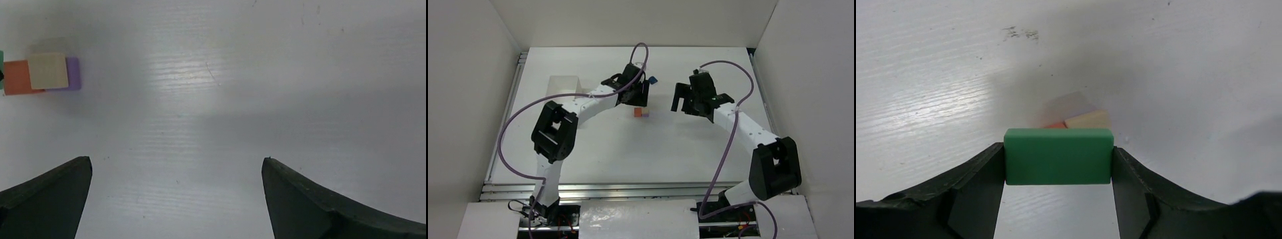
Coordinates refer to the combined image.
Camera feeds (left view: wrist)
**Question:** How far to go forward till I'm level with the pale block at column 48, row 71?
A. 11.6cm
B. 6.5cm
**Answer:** A

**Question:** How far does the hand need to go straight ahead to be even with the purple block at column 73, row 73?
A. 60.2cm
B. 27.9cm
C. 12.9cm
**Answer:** C

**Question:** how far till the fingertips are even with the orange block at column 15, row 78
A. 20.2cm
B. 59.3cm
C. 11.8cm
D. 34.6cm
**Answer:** C

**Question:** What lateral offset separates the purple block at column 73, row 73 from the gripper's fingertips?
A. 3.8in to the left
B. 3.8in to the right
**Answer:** A

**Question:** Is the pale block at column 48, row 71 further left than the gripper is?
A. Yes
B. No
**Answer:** A

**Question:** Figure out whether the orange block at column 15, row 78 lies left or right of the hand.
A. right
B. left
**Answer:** B

